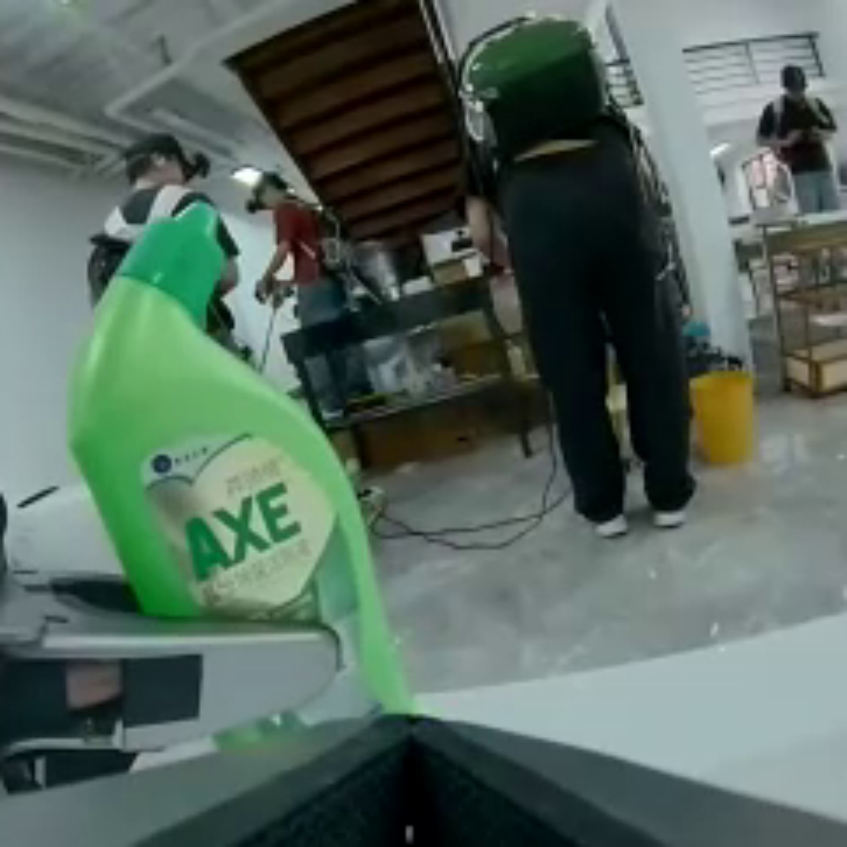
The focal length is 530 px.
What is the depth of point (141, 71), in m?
2.671
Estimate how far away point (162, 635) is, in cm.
13.6
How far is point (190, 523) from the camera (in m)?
0.158
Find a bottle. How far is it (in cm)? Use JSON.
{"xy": [218, 491], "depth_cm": 16.2}
